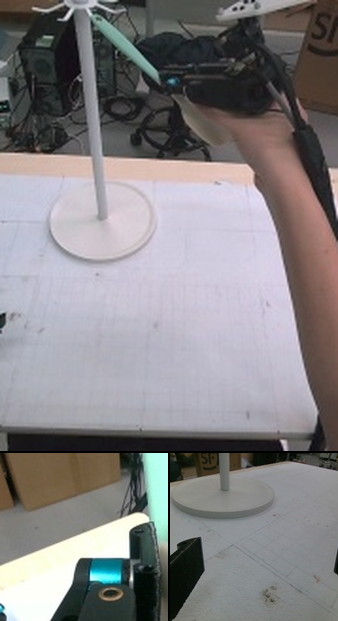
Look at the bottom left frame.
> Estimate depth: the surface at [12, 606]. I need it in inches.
The camera is 23.0 in from the surface at [12, 606].
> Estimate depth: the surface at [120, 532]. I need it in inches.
The camera is 28.9 in from the surface at [120, 532].
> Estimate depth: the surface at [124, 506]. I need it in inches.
The camera is 71.9 in from the surface at [124, 506].
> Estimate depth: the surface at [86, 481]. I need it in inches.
The camera is 85.2 in from the surface at [86, 481].
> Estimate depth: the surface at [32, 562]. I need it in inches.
The camera is 27.4 in from the surface at [32, 562].
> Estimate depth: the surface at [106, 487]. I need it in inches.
The camera is 88.9 in from the surface at [106, 487].
